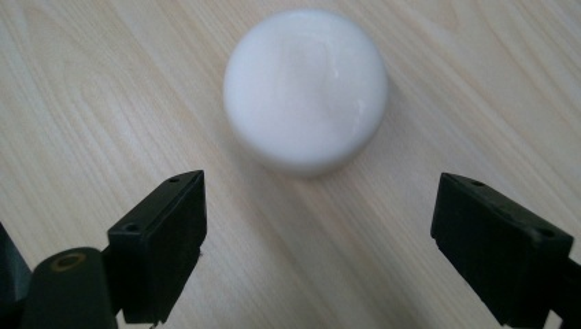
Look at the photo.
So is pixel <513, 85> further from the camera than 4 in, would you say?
Yes.

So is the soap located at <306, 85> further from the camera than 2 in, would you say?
Yes.

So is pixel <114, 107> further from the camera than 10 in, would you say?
No.

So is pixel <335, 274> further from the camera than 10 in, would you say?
No.

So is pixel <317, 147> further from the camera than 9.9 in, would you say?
No.

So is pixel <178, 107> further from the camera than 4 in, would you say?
Yes.

